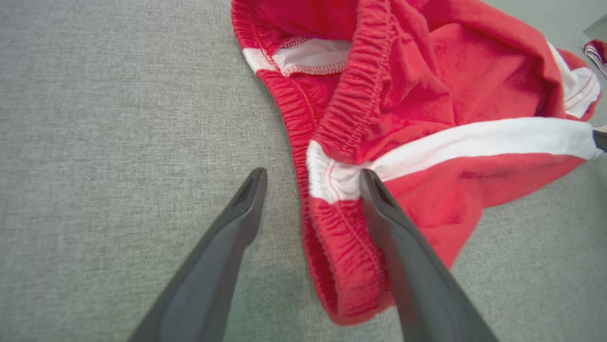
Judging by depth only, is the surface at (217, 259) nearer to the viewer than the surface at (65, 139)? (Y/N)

Y

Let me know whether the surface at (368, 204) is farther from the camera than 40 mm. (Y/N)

Y

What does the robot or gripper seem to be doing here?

Handling or folding clothing

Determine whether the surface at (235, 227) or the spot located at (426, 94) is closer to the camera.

the surface at (235, 227)

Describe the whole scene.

A red piece of clothing with white stripes and a gathered, elastic-looking edge lies crumpled across a grey surface. Two dark gripper fingers reach in from the bottom, with one touching or very near the fabric. At the right edge, another dark tip is by the white stripe, and a bit of red and white material shows in the upper corner.

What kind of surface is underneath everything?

A grey, woven-looking fabric surface

